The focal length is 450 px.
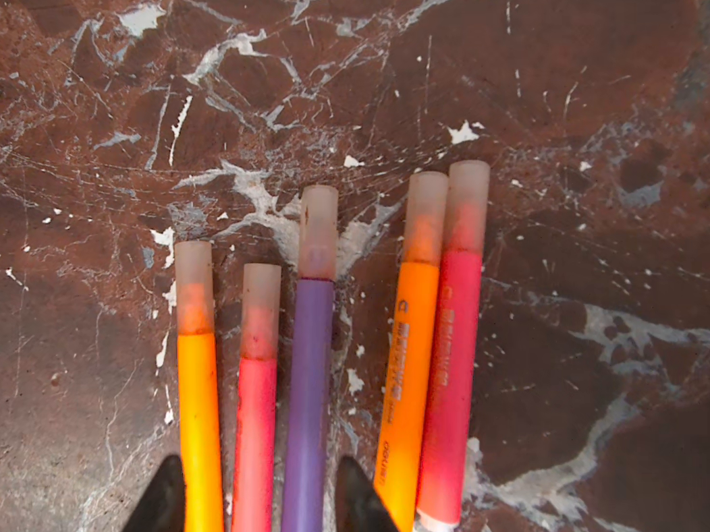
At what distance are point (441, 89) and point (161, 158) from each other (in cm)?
13.0

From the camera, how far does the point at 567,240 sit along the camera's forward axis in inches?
8.49

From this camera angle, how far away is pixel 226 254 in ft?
0.631

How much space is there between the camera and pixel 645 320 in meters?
0.218

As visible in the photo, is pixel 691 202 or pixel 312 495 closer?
pixel 312 495

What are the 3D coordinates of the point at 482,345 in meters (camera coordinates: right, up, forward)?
(0.049, -0.029, 0.207)

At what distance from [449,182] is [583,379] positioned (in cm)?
9.0

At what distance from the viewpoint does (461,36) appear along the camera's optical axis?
0.215 meters

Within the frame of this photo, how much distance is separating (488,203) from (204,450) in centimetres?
15.1

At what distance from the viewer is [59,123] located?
0.183m

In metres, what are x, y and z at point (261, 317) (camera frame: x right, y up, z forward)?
(-0.039, -0.019, 0.181)

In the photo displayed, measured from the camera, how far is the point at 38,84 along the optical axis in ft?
0.596

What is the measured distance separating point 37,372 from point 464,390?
0.175m

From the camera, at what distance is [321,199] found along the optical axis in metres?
0.187

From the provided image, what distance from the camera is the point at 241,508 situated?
17.7 centimetres

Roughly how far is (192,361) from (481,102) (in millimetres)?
163

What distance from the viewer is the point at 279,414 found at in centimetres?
19.2

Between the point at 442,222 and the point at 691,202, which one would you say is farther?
the point at 691,202

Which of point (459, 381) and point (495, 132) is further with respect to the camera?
point (495, 132)

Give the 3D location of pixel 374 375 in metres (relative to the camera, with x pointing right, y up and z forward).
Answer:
(0.005, -0.042, 0.199)

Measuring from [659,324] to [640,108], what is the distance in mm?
86
